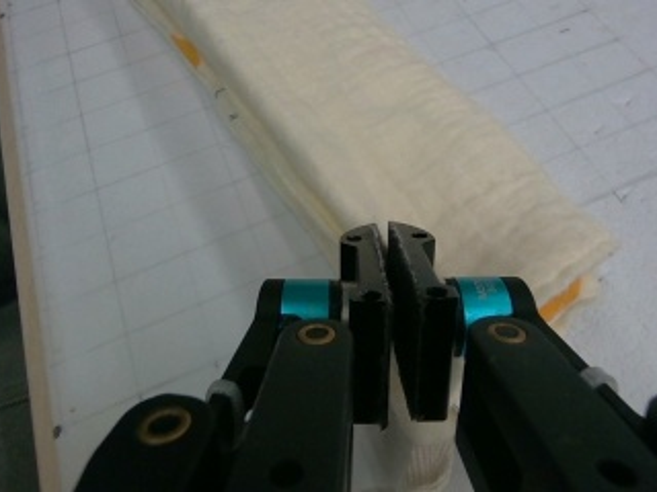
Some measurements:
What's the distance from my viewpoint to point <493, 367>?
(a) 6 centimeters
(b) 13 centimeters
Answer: (a)
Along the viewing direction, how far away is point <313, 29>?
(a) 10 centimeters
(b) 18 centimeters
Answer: (b)
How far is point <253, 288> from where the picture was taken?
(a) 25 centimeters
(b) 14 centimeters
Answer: (b)
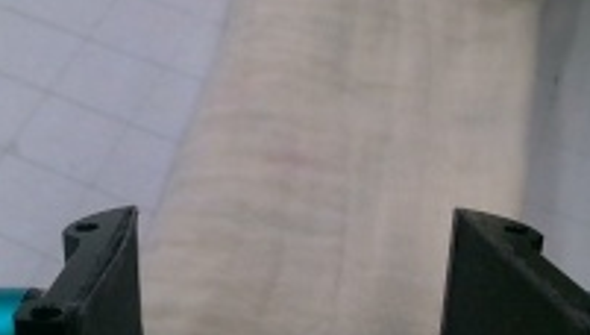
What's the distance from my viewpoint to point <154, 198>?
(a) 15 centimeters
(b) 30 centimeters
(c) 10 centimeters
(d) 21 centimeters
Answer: (a)
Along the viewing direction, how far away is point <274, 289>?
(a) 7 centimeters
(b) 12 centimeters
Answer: (b)
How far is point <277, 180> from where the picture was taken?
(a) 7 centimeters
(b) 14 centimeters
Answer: (b)
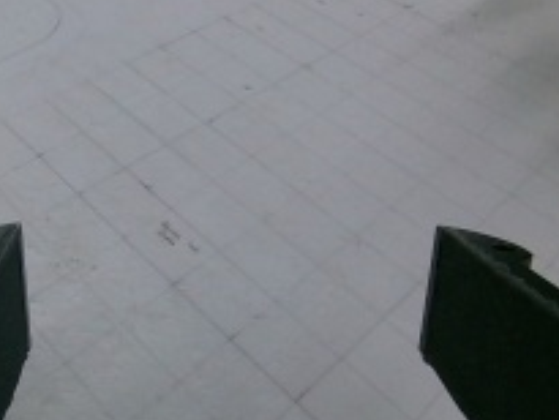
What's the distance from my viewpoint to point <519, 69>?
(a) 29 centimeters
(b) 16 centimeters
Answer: (a)
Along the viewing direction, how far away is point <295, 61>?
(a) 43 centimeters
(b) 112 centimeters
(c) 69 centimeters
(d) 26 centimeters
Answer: (d)
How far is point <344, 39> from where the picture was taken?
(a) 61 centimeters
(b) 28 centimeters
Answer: (b)
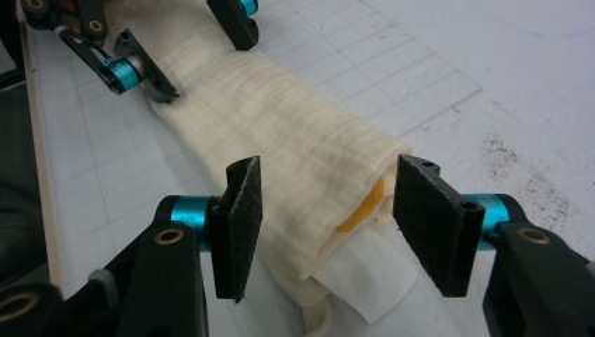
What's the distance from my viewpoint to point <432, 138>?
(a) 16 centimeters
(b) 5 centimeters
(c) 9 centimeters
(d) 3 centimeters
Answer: (a)
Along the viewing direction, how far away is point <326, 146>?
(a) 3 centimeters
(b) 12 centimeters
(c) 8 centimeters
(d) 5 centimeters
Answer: (b)
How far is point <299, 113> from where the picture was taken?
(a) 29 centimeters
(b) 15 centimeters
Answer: (b)
